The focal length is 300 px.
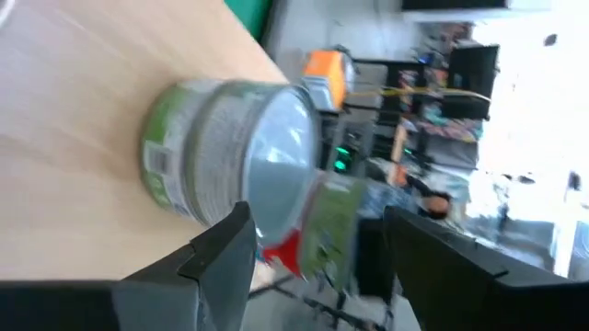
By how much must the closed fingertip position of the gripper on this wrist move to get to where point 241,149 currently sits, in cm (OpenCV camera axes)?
(-3.1, -2.4, 0.2)

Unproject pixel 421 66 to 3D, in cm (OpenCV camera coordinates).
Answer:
(121.2, -96.4, 292.1)

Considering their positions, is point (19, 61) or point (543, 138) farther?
point (543, 138)

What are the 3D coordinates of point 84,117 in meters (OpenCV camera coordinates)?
(-0.086, -0.019, 0.120)

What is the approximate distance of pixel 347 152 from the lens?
2.794 metres

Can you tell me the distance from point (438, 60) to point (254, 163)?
3.268 meters

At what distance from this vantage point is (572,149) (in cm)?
337.9

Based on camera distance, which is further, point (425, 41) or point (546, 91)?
point (425, 41)

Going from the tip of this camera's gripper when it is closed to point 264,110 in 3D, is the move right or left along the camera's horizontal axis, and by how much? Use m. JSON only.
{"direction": "left", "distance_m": 0.024}

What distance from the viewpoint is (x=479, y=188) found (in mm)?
3682

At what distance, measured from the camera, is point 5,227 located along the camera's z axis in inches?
4.07

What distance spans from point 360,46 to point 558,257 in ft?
10.951

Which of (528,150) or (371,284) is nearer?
(371,284)

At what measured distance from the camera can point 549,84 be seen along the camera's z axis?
356.1 cm

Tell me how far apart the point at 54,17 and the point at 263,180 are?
0.315 feet

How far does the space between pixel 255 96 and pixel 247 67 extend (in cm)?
9.9

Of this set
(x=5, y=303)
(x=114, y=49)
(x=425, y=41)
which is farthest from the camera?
(x=425, y=41)

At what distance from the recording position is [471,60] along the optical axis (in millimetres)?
2768

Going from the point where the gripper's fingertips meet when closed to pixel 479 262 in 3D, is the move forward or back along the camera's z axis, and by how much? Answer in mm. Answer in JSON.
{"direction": "back", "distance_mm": 45}

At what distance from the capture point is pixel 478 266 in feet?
0.205

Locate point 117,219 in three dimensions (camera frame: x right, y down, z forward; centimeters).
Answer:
(-8.6, 2.6, 14.1)

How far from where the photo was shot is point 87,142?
123 mm

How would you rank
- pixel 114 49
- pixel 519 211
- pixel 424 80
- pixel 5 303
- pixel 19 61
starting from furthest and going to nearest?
pixel 519 211
pixel 424 80
pixel 114 49
pixel 19 61
pixel 5 303

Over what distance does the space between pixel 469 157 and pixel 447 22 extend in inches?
97.22

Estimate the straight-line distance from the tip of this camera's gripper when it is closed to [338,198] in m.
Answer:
0.073

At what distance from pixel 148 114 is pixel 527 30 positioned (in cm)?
500.6

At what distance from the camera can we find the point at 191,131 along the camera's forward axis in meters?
0.120
